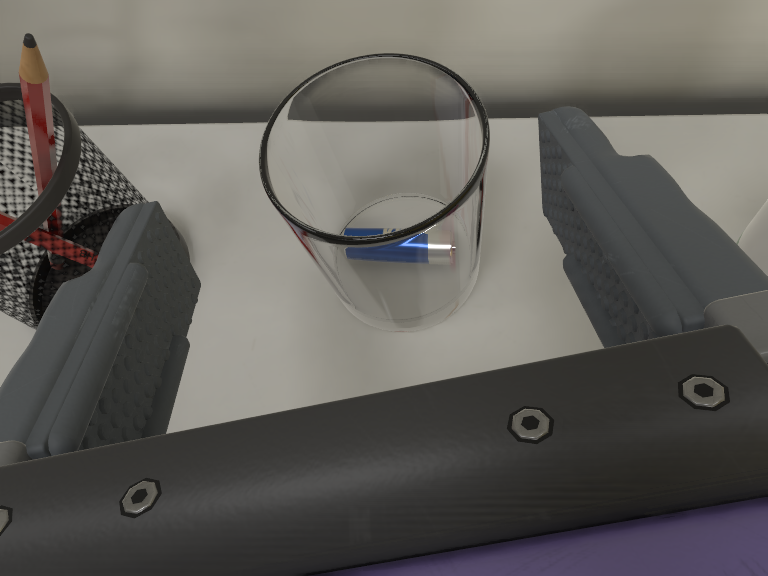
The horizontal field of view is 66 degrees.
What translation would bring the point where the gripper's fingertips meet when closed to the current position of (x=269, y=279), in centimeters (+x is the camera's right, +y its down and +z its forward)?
(-4.9, 1.7, 13.8)

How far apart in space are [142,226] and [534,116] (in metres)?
0.259

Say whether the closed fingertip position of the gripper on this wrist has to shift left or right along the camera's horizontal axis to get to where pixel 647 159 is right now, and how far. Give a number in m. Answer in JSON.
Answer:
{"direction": "right", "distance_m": 0.058}

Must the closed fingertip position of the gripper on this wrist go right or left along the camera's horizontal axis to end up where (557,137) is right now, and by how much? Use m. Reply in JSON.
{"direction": "right", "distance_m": 0.045}

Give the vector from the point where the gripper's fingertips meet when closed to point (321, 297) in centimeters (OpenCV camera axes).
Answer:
(-2.3, 2.6, 12.9)

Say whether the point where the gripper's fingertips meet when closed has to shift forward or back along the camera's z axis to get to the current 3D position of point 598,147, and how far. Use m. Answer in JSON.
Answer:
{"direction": "back", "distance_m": 0.031}

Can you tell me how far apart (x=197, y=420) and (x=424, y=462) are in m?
0.226

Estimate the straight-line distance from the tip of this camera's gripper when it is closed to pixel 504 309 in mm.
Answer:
131

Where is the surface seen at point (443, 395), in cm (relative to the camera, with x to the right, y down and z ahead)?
(0.7, 1.2, 6.7)

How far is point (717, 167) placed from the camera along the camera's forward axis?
27.7 cm

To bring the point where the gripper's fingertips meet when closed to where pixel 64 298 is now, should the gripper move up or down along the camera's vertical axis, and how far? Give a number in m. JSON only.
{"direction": "down", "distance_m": 0.024}

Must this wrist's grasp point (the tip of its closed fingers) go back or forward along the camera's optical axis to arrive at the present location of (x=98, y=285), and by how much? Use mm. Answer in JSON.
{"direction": "back", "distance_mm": 33}

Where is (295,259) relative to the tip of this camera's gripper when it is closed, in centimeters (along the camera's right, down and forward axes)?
(-3.7, 0.7, 14.0)

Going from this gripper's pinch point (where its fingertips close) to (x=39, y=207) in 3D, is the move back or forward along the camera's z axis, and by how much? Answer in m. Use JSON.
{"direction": "forward", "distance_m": 0.052}

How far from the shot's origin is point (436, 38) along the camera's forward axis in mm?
294

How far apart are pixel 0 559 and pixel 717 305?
0.300 ft

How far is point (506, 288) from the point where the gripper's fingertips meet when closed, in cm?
13.4

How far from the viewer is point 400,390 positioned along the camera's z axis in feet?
0.226

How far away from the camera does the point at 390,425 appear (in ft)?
0.213

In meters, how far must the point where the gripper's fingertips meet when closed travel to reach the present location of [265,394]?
0.140
